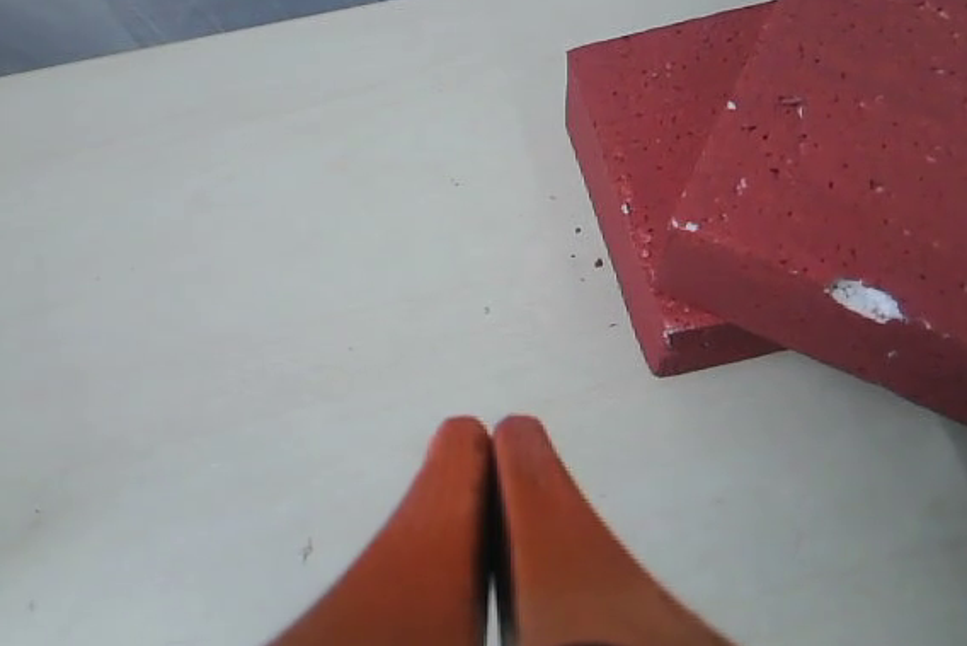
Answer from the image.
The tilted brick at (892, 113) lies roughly 7.0 in from the fingertips.
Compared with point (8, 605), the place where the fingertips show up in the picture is higher.
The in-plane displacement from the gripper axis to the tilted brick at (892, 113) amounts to 4.5 in right and 1.1 in up.
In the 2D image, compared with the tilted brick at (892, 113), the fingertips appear lower.
